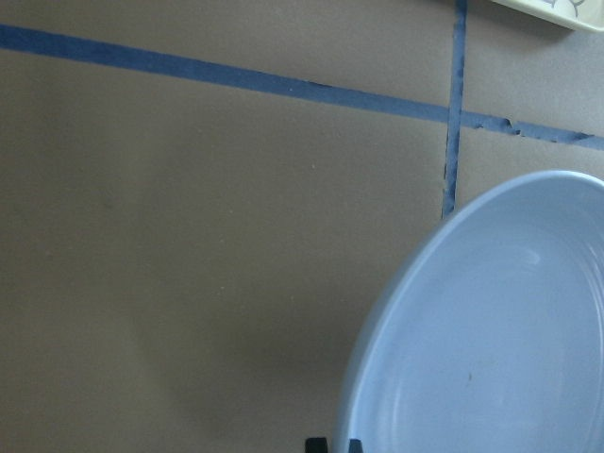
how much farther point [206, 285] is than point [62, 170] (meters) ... 0.029
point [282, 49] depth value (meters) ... 0.224
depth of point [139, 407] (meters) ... 0.207
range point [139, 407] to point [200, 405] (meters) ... 0.029
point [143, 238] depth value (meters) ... 0.202
